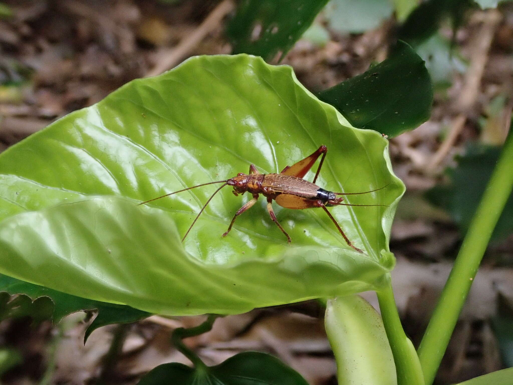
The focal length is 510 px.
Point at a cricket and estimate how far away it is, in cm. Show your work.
Position in the image: (282, 192)
Edge pixels: (141, 202), (385, 186)
Span in the image = √((385 − 141)² + (202 − 186)²) = 245 px
Actual span ≈ 5.4 cm
Depth = focal length × actual span ÷ span in the image = 510 × 5.4 ÷ 245 = 11.2 cm
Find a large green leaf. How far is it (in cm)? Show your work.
Position in the image: (386, 94)
Edge pixels: (338, 109), (430, 81)
Span in the image = √((430 − 338)² + (109 − 81)²) = 96 px
Actual span ≈ 2.1 cm
Depth = focal length × actual span ÷ span in the image = 510 × 2.1 ÷ 96 = 11.2 cm
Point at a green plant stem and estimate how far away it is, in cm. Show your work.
Position in the image: (192, 333)
Edge pixels: (183, 355), (209, 314)
Span in the image = √((209 − 183)² + (355 − 314)²) = 49 px
Actual span ≈ 1.1 cm
Depth = focal length × actual span ÷ span in the image = 510 × 1.1 ÷ 49 = 11.4 cm
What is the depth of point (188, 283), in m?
0.083
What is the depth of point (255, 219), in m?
0.104
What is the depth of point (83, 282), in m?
0.084
